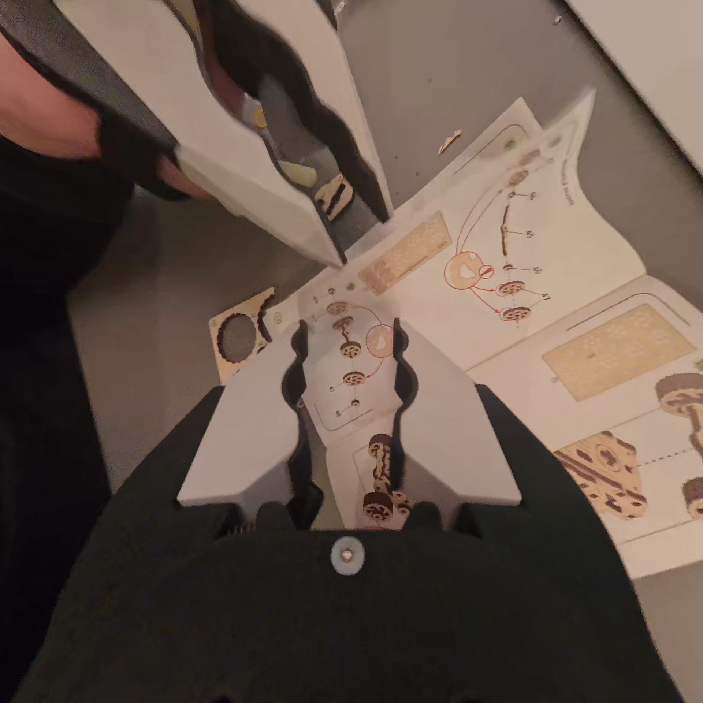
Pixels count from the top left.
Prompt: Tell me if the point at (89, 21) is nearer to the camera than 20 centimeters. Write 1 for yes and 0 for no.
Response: 1

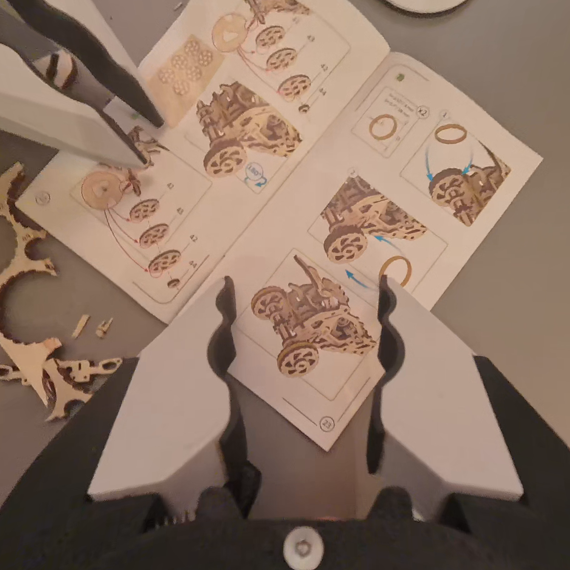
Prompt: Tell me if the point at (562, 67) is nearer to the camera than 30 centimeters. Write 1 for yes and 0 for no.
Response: 1

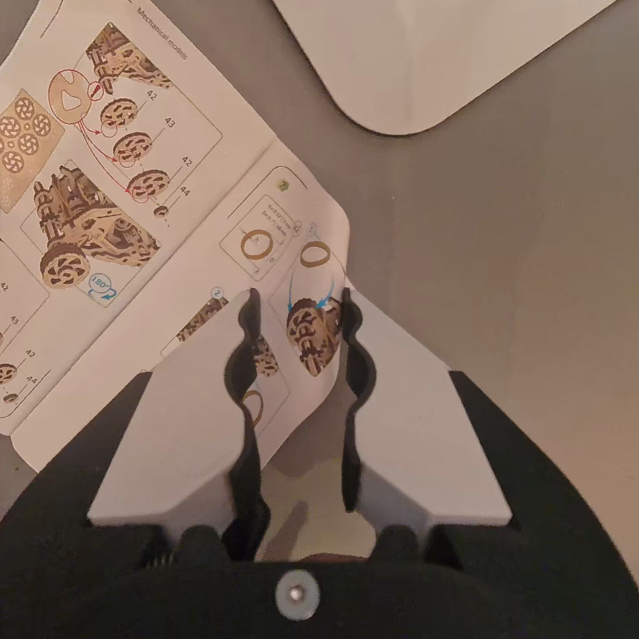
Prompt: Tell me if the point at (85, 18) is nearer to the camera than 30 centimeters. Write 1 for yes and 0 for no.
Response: 1

